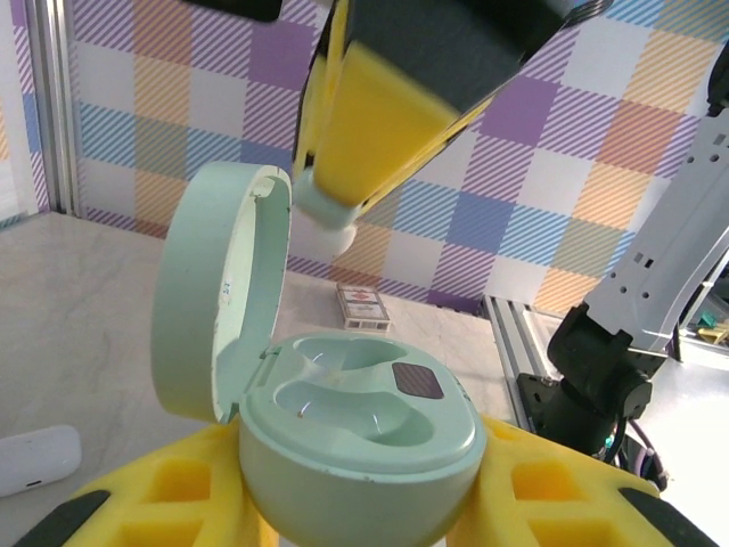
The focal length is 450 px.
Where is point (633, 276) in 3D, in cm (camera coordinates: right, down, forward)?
(23.6, 0.1, 37.9)

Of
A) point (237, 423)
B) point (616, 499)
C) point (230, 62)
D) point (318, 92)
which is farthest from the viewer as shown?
point (230, 62)

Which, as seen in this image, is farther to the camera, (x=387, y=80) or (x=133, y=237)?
(x=133, y=237)

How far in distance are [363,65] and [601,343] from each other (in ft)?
1.226

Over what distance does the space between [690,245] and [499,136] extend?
14.15 inches

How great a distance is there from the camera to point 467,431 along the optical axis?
0.065 m

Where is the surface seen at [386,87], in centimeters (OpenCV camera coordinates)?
(0.7, -4.8, 11.4)

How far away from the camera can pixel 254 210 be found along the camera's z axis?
0.307 ft

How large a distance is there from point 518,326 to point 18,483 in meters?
0.619

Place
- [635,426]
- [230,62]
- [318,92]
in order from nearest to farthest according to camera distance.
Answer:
[318,92]
[635,426]
[230,62]

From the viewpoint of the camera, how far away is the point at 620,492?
6.0 cm

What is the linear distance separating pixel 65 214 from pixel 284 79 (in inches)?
17.21

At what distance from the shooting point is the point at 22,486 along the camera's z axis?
308 mm

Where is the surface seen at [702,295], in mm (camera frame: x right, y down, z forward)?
(529, 32, 679)

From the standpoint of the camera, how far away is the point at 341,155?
12.2 cm

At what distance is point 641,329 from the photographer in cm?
37.0

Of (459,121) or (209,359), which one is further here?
(459,121)

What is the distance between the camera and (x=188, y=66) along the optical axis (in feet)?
2.172

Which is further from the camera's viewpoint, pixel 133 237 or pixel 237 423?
pixel 133 237

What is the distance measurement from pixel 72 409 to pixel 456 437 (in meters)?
0.424

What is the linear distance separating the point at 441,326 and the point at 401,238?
0.566 feet

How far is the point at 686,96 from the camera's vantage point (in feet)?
1.992

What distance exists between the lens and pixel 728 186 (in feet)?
1.081
